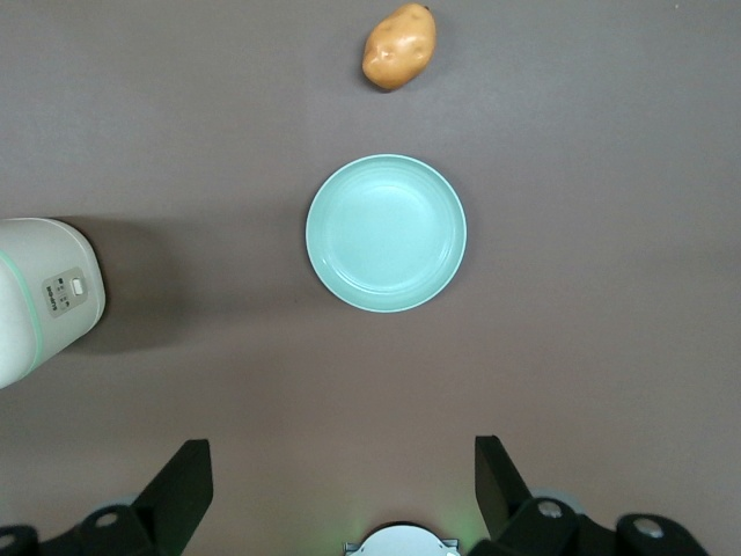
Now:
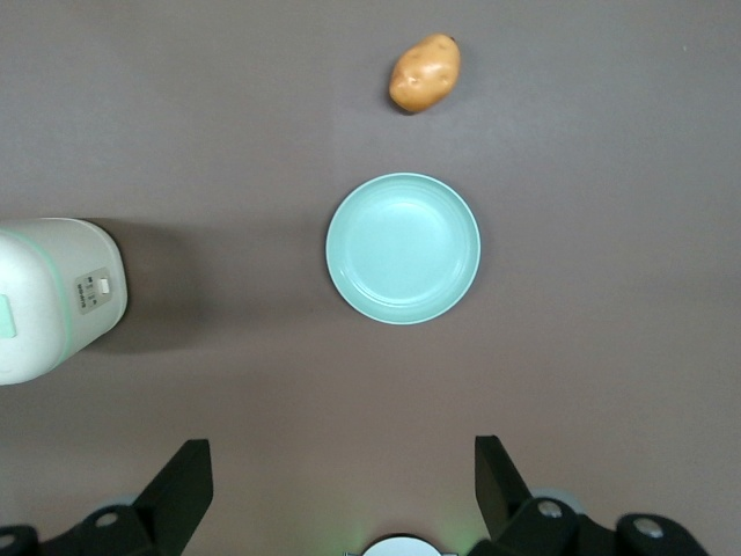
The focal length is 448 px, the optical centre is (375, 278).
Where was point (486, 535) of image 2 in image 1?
on the gripper
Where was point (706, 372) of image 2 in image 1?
[706, 347]
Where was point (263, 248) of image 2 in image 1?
[241, 239]
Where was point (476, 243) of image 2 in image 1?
[462, 225]
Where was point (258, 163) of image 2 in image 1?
[231, 151]
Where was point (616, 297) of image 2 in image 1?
[610, 274]
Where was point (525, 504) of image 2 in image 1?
on the gripper
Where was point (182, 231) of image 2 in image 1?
[157, 225]
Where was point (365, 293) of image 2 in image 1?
[349, 281]
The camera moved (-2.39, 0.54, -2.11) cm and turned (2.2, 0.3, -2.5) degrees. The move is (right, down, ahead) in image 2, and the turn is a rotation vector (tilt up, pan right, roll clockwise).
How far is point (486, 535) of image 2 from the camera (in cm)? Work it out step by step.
Same point in image 1: it moves with the camera, so can't triangulate
Depth ≈ 71.2 cm
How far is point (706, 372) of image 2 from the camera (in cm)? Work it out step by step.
Same point in image 1: (706, 347)
Lens distortion: small
Corrected for the turn = (706, 347) rotated by (-2.2, -0.3, 2.5) degrees = (701, 379)
Shift in y = 379 - 372 = 7 px, too small to triangulate
Depth ≈ 64.6 cm
